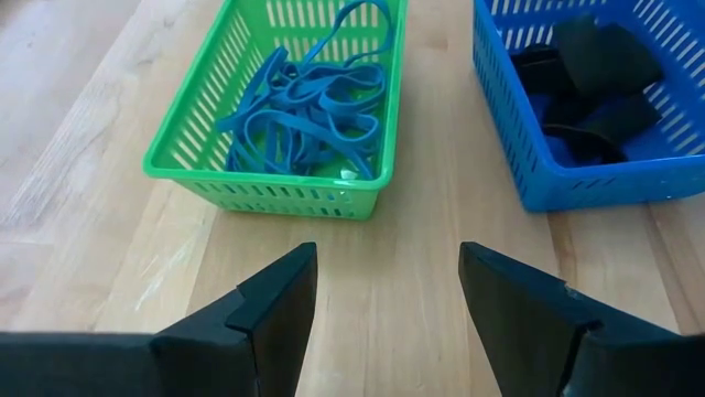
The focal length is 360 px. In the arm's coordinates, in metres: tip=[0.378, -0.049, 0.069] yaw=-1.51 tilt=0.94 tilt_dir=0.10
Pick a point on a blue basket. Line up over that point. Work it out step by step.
Blue basket: pixel (662, 175)
Where the gripper would land: (384, 327)
Gap right in the picture ≈ 0.119 m
Gap up in the picture ≈ 0.047 m
Picture right, in the arm's axes = (cos(yaw), sin(yaw)) = (cos(-1.51), sin(-1.51)) = (0.061, -0.998)
Picture up, in the arm's axes = (-sin(yaw), cos(yaw)) = (0.998, 0.061)
Move = gap right × picture right + gap up × picture up = 0.119 × (0.061, -0.998) + 0.047 × (0.998, 0.061) = (0.054, -0.116) m
Goal = tip + move = (0.378, -0.049) + (0.054, -0.116) = (0.432, -0.165) m
Distance to move = √(0.054² + (-0.116)²) = 0.128 m
Lined up already (within 0.02 m)? 0.128 ≥ 0.02, so no
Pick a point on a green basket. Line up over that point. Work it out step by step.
Green basket: pixel (258, 25)
Where the gripper would land: (384, 327)
Gap right in the picture ≈ -0.078 m
Gap up in the picture ≈ 0.188 m
Picture right, in the arm's axes = (cos(yaw), sin(yaw)) = (cos(-1.51), sin(-1.51)) = (0.061, -0.998)
Picture up, in the arm's axes = (-sin(yaw), cos(yaw)) = (0.998, 0.061)
Move = gap right × picture right + gap up × picture up = -0.078 × (0.061, -0.998) + 0.188 × (0.998, 0.061) = (0.183, 0.089) m
Goal = tip + move = (0.378, -0.049) + (0.183, 0.089) = (0.561, 0.040) m
Distance to move = √(0.183² + 0.089²) = 0.203 m
Lined up already (within 0.02 m)? 0.203 ≥ 0.02, so no
